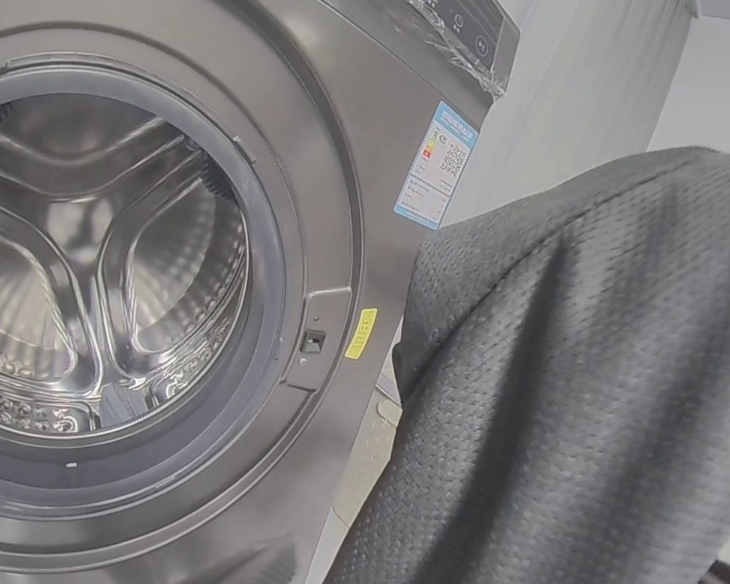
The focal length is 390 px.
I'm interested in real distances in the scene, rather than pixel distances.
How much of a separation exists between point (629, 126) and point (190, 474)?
7.882 ft

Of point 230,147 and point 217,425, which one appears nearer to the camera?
point 230,147

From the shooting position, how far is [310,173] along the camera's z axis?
30.6 centimetres

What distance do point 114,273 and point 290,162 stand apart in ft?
1.141

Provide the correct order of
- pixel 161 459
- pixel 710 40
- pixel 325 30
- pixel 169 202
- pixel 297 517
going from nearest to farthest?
pixel 325 30
pixel 161 459
pixel 297 517
pixel 169 202
pixel 710 40

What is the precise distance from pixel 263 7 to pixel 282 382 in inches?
11.75

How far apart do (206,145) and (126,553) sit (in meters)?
0.361

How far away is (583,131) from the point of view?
1.492 m

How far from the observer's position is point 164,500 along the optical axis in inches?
12.82

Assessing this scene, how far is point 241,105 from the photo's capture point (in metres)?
0.259

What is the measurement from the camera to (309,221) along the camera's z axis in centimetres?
32.3

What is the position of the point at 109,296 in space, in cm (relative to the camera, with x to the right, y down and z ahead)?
(-35.0, -0.1, 50.2)

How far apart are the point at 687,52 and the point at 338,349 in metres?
3.134

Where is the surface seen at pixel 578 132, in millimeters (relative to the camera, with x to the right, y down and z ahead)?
(877, -716, 1462)

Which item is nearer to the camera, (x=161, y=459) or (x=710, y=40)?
(x=161, y=459)

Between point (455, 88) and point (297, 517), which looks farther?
point (297, 517)

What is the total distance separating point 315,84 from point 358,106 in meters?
0.039

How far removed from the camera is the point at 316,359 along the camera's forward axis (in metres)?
0.377

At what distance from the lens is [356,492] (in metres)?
0.710

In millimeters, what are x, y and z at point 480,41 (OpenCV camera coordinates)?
(96, -236, 322)

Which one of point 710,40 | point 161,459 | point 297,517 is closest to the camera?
point 161,459

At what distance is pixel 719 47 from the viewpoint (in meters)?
1.714

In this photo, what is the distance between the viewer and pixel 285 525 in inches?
16.83
